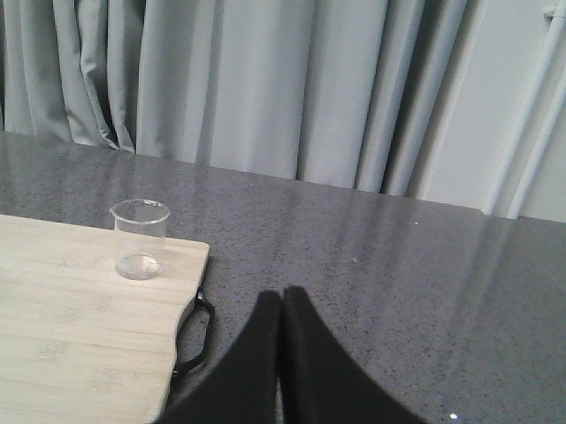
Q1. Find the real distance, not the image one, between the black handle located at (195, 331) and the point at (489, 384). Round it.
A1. 26 cm

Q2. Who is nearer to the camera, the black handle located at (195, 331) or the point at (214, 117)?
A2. The black handle located at (195, 331)

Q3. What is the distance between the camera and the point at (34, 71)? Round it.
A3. 73 cm

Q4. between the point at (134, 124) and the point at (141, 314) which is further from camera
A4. The point at (134, 124)

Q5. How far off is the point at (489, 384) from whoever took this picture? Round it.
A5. 37 cm

